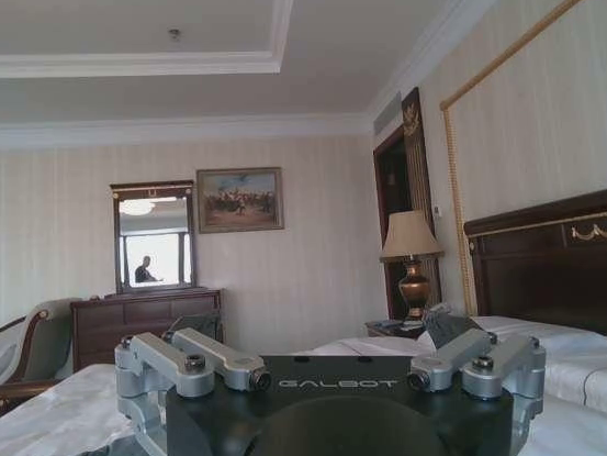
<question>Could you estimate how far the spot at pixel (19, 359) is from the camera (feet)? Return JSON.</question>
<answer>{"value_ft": 9.9}</answer>
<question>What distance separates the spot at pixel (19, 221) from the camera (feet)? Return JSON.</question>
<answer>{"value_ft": 12.4}</answer>
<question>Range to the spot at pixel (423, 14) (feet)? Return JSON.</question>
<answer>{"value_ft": 8.7}</answer>
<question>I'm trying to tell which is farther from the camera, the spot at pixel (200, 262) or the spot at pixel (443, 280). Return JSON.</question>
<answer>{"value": "spot at pixel (200, 262)"}</answer>
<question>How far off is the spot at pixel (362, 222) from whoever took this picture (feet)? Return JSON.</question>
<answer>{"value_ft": 13.8}</answer>
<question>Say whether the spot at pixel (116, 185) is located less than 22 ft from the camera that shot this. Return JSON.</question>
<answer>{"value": true}</answer>
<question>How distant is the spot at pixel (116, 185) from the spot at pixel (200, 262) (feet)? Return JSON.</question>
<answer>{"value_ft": 3.3}</answer>
